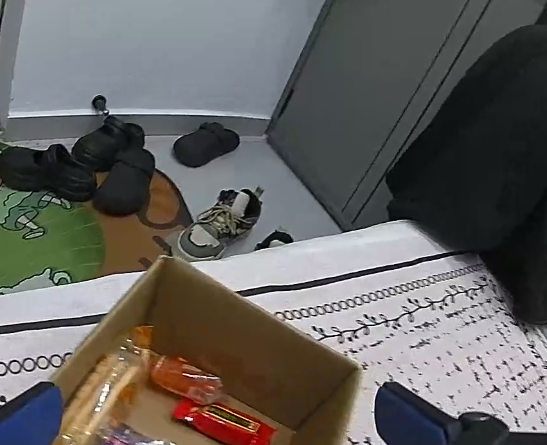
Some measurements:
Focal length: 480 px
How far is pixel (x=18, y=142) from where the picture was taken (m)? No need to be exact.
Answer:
1.17
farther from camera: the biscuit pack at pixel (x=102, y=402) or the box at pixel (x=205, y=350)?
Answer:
box
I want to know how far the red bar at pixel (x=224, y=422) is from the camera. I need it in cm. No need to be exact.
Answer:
30
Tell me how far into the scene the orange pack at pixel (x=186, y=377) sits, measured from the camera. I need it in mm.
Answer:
314
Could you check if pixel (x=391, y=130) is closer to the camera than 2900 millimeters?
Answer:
yes
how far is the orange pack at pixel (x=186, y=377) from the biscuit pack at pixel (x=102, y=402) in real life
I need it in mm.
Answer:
83
